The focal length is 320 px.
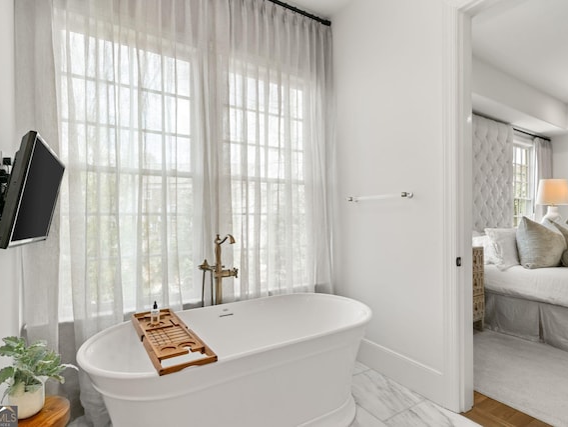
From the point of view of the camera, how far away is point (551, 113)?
4.38 metres

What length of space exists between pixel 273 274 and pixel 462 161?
152 cm

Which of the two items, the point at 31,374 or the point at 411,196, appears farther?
the point at 411,196

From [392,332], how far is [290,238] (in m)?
1.02

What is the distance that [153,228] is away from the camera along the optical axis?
2.01 m

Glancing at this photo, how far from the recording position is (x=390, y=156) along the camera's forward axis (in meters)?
2.38

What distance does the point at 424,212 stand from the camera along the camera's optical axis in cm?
215

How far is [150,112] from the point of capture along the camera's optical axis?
2.02m

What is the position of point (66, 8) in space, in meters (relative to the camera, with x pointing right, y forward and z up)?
(-1.23, 1.78, 1.16)

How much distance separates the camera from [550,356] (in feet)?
8.84

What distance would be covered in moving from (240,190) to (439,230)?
4.51ft

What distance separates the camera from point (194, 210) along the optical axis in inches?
86.0

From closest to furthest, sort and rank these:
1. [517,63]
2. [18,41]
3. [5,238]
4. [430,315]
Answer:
1. [5,238]
2. [18,41]
3. [430,315]
4. [517,63]

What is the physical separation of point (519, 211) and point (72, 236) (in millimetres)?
5488

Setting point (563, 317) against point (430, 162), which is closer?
point (430, 162)

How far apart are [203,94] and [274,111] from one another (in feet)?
1.92

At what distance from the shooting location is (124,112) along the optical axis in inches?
76.6

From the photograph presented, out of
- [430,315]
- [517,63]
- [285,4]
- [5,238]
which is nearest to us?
[5,238]

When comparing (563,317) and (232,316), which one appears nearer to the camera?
(232,316)

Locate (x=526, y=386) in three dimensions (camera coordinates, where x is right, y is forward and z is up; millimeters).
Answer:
(1642, 2230, -1171)

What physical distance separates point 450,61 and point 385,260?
137 cm

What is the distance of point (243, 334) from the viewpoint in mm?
2135

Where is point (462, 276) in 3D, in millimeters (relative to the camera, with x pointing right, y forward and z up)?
(1093, 2003, -386)
